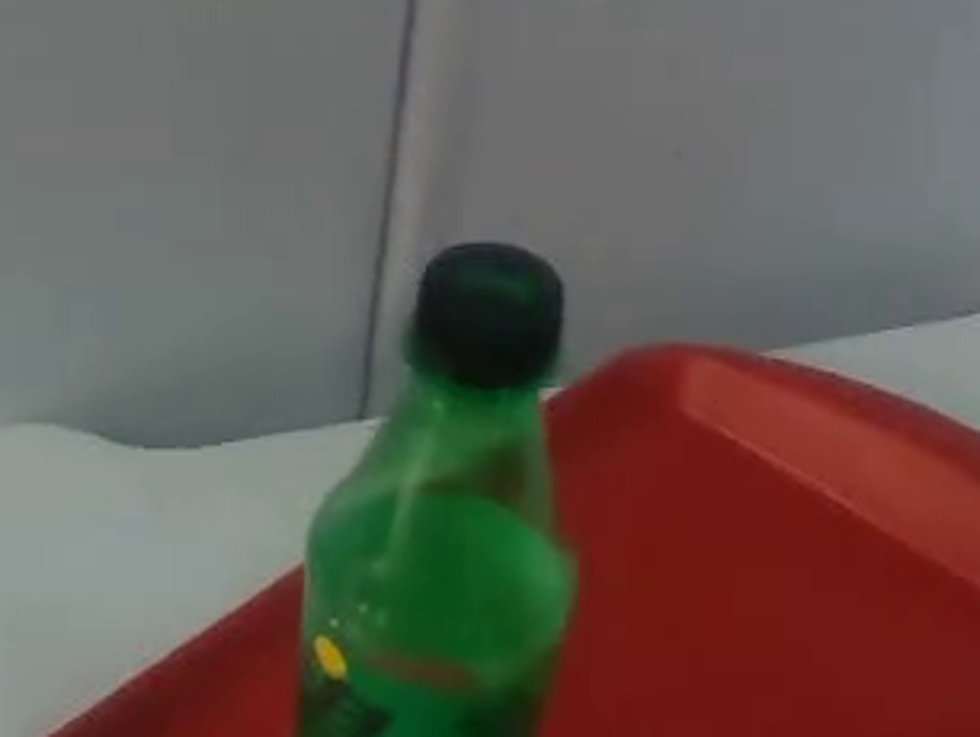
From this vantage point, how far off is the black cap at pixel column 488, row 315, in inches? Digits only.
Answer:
14.7
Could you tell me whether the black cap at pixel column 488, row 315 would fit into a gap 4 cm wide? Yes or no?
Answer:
yes
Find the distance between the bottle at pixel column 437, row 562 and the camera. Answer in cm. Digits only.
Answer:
41.1
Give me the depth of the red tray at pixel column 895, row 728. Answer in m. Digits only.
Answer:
0.622
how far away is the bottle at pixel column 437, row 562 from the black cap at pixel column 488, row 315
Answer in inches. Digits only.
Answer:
2.4
